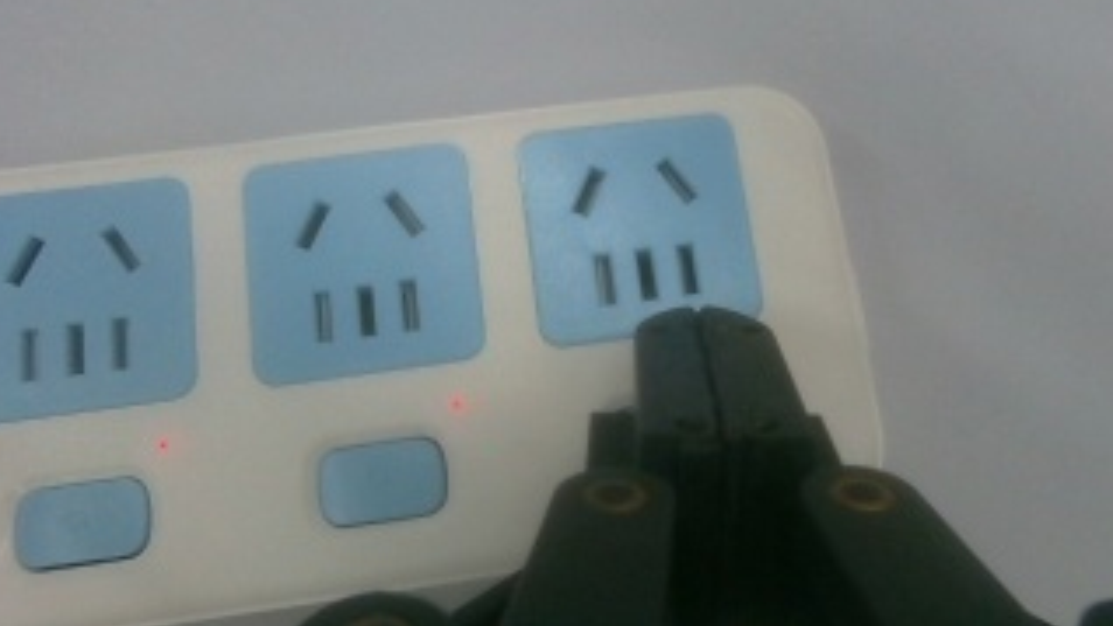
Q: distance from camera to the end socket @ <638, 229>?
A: It's about 11.6 cm away.
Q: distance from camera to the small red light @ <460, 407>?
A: It's about 11.0 cm away.
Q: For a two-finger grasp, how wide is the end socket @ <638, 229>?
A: Roughly 3.3 cm.
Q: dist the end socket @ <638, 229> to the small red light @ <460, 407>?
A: I get 3.8 cm.
